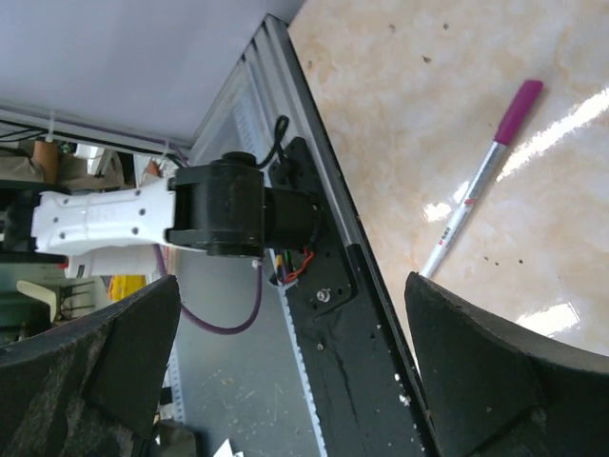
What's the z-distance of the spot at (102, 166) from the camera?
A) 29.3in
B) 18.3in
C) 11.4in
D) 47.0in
D) 47.0in

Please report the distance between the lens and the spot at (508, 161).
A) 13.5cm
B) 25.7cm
B) 25.7cm

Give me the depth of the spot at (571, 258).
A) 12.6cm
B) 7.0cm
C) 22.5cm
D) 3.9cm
C) 22.5cm

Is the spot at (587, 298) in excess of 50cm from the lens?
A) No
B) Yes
A) No

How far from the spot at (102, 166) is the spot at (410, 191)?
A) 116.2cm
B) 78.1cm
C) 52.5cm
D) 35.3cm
A) 116.2cm

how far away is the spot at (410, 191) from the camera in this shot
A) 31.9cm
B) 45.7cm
A) 31.9cm

